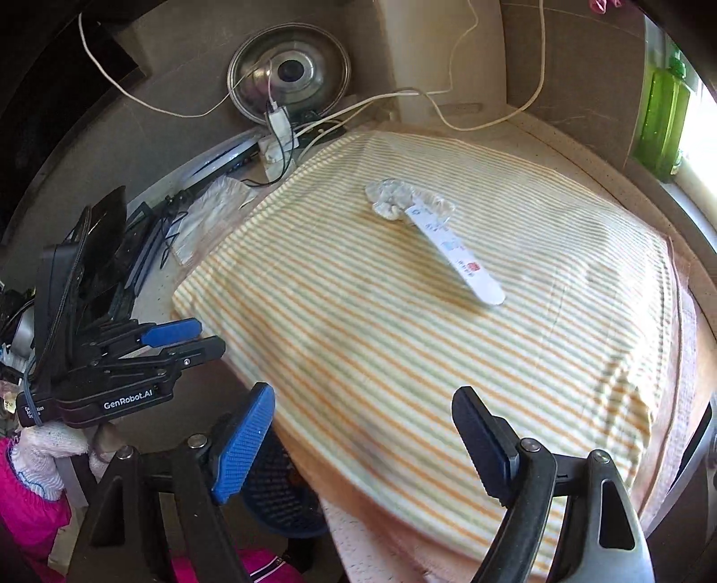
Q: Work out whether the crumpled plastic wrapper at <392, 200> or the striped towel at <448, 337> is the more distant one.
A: the crumpled plastic wrapper
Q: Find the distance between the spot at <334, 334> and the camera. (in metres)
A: 0.239 m
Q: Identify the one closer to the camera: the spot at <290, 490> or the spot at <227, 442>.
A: the spot at <227, 442>
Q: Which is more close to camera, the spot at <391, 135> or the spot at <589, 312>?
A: the spot at <589, 312>
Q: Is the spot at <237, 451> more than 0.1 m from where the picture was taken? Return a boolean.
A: false
